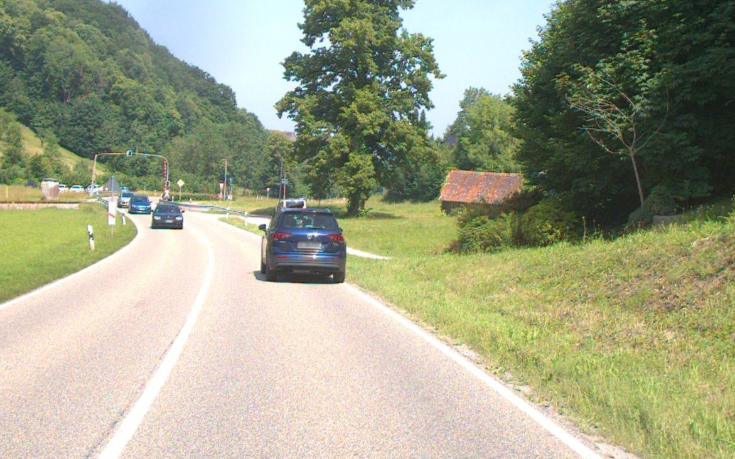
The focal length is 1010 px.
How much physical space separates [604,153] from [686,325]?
1783cm

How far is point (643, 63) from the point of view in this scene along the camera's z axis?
26099 mm

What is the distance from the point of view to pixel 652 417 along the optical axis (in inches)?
299

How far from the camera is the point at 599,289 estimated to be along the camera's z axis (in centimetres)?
1384

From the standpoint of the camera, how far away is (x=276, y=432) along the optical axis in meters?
7.18

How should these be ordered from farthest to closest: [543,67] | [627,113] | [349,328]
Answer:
1. [543,67]
2. [627,113]
3. [349,328]

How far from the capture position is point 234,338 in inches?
498

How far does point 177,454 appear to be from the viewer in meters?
6.48

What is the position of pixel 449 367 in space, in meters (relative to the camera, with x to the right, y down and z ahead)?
(0.83, 1.35, 10.45)

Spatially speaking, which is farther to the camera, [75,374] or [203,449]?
[75,374]

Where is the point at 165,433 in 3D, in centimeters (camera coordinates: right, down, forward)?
(-141, 136, 706)

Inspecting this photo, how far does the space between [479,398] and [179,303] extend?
375 inches

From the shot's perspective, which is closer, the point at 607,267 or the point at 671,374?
the point at 671,374

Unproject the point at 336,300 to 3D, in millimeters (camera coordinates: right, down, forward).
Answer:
(-575, 1227, 18447)

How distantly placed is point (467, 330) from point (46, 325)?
5.59 m

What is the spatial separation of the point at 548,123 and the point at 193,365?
21.9 meters

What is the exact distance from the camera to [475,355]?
38.0ft

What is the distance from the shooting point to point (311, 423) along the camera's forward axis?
7.45 metres

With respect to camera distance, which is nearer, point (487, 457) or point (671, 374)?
point (487, 457)

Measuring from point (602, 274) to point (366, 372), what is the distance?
5.87 meters

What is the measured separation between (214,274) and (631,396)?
17.8 m

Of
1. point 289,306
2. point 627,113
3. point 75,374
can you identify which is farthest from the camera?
point 627,113

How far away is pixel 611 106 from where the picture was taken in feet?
88.4
